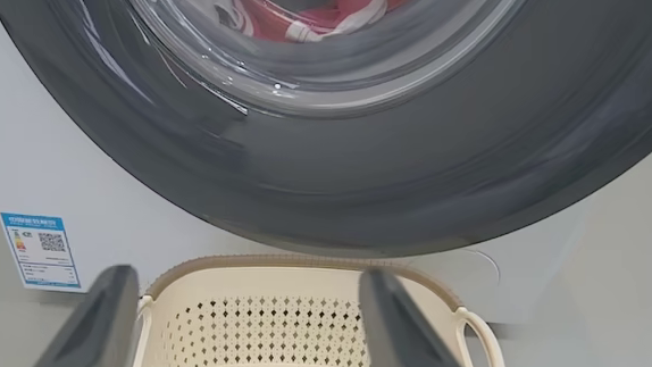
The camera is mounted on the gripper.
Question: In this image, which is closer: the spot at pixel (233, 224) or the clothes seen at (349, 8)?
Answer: That's the spot at pixel (233, 224).

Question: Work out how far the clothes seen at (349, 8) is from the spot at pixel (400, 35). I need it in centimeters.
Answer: It comes to 5.5 centimeters.

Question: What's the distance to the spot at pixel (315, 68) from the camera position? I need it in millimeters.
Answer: I'd say 427 millimeters.

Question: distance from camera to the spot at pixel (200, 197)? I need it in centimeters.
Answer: The depth is 37.8 centimeters.

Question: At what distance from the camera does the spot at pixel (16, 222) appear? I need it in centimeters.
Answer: Depth: 50.8 centimeters.

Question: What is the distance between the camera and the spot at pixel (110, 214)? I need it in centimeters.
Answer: 50.2 centimeters or so.

